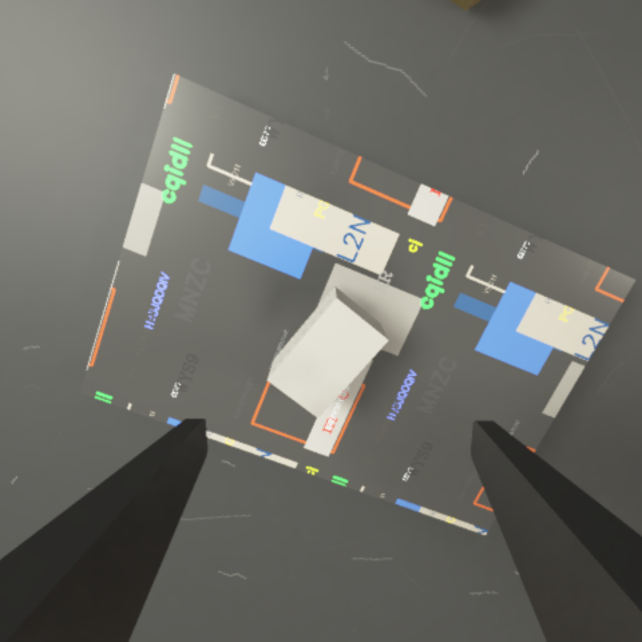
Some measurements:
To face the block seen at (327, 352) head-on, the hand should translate 0.005 metres left and 0.008 metres up.
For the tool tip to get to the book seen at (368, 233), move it 0.011 metres right, 0.050 metres up and 0.071 metres forward.
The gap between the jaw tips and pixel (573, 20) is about 0.188 metres.
